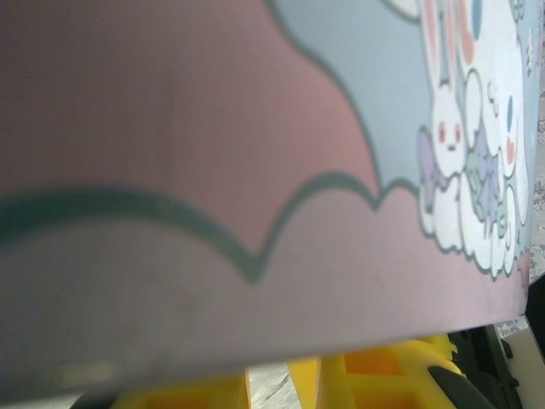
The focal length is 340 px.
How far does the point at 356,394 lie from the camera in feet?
0.190

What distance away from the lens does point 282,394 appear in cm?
20.9

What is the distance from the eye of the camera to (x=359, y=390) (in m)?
0.058
